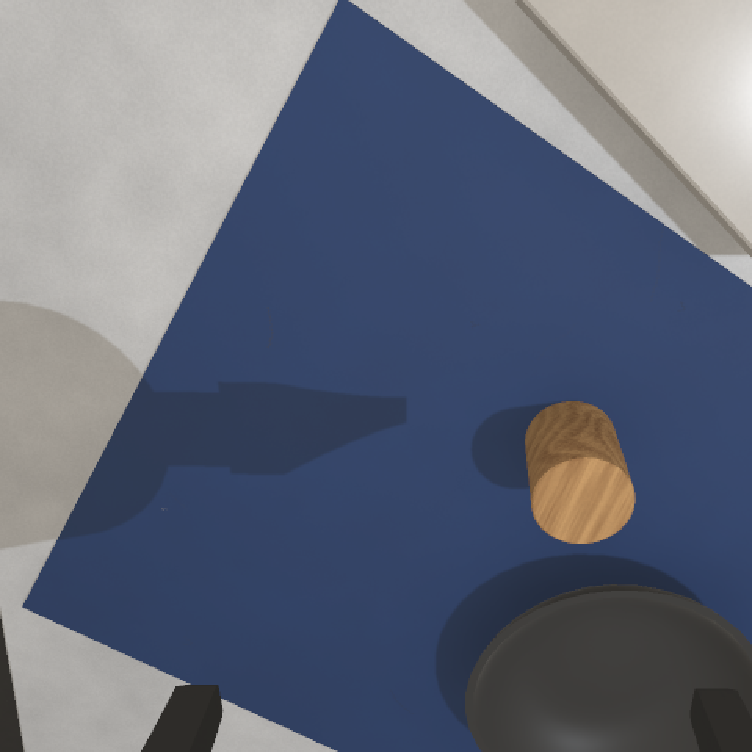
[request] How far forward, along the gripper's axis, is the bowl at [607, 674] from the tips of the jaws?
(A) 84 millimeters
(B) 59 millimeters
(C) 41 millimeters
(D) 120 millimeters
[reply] D
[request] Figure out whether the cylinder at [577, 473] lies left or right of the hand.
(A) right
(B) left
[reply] A
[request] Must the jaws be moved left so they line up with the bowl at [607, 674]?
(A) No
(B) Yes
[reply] A
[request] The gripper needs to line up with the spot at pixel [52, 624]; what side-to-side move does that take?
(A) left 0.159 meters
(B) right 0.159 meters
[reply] A
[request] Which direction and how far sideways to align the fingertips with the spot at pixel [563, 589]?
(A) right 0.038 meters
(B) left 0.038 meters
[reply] A
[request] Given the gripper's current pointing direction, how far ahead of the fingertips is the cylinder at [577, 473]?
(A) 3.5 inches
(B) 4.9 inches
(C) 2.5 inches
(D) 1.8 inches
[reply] A
